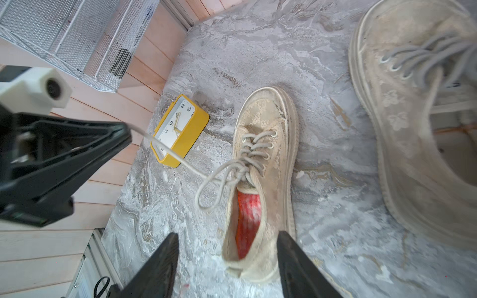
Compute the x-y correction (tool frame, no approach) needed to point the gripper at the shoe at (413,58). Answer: 17.5 cm to the right, 8.7 cm up
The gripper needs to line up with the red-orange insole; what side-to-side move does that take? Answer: 2.4 cm to the right
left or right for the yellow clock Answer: left
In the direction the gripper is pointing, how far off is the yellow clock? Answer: 30.3 cm
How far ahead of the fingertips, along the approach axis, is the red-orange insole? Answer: 9.3 cm
